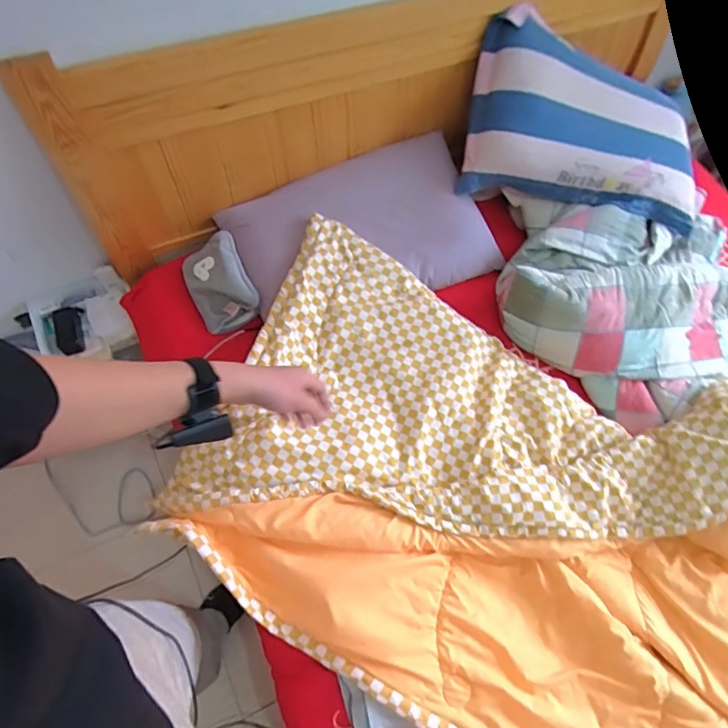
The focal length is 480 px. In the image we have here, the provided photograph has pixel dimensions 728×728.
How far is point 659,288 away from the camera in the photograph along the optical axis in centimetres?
127.1

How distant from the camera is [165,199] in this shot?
117.4 cm

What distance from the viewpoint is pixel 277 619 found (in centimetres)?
93.7

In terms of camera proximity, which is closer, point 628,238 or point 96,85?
point 96,85

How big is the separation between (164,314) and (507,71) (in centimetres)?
121.4

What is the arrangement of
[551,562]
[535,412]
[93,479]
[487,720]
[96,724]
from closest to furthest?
[96,724] < [487,720] < [551,562] < [535,412] < [93,479]

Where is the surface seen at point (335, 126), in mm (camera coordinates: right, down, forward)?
(-80, -664, 1354)

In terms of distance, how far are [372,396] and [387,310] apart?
0.226 metres

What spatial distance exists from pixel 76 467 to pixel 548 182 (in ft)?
5.310

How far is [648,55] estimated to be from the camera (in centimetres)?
178.2

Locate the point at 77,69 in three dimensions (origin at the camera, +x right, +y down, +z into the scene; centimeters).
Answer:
(-50.7, -52.1, 86.4)

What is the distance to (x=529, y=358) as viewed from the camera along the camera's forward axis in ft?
4.329

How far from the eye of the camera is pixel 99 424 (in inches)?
18.57

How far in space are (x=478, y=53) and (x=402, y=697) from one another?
5.465 ft

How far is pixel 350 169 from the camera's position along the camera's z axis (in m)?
1.308

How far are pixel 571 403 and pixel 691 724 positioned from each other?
2.152ft

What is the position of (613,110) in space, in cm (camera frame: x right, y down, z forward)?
(78.5, -79.8, 150.4)

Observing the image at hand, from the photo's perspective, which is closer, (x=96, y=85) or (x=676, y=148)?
(x=96, y=85)

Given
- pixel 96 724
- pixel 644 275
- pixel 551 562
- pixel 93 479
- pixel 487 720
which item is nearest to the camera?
pixel 96 724

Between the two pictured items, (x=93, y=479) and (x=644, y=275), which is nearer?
(x=644, y=275)

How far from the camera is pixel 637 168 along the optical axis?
1402 mm

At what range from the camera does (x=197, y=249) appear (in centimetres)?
130.5

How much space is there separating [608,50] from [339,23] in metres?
1.144
